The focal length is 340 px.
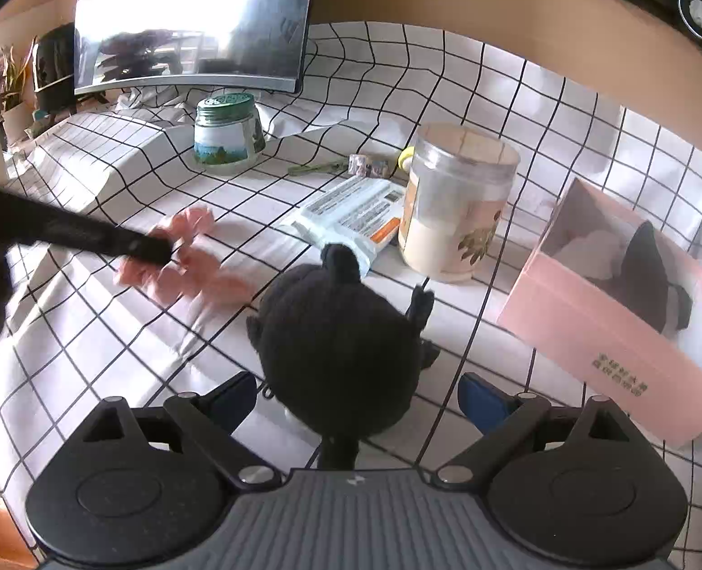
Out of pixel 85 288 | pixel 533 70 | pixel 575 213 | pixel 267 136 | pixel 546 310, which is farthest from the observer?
pixel 267 136

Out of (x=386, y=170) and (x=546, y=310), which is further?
(x=386, y=170)

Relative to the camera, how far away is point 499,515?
42mm

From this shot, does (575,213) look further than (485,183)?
Yes

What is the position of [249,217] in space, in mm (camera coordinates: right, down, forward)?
(-92, -62, 294)

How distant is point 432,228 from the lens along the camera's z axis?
224mm

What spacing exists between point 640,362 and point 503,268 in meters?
0.144

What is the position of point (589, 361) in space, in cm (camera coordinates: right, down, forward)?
(16.0, 5.0, 18.0)

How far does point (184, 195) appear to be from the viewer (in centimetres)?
31.9

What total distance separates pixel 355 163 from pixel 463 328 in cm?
19.9

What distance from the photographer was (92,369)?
17.1 centimetres

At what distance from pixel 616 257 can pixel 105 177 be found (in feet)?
1.764

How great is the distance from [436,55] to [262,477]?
0.421 m

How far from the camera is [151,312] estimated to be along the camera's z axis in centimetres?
20.9

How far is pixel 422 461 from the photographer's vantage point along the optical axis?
0.155 metres

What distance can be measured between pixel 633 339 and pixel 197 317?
0.282 m

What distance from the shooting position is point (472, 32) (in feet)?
0.970

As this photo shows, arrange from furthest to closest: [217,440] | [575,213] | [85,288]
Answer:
[575,213] > [85,288] > [217,440]

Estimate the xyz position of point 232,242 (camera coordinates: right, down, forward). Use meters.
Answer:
(-0.098, -0.036, 0.268)

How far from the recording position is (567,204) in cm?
29.3

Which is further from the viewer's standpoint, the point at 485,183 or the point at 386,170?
the point at 386,170

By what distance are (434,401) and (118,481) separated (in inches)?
6.65

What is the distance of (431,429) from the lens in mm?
169
